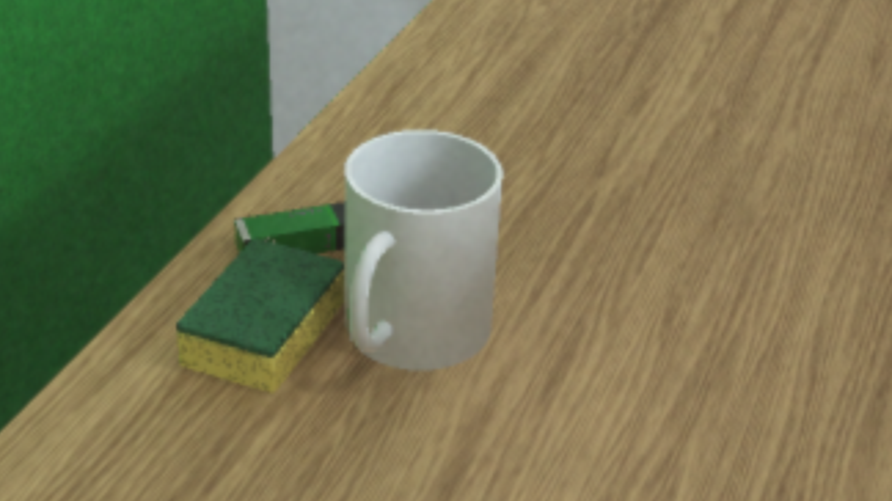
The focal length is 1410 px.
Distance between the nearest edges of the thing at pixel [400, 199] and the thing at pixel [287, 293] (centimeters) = 0.5
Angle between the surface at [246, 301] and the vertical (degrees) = 90
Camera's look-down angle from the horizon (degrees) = 35
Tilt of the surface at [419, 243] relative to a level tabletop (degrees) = 90
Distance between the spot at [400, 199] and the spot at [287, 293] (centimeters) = 8.9
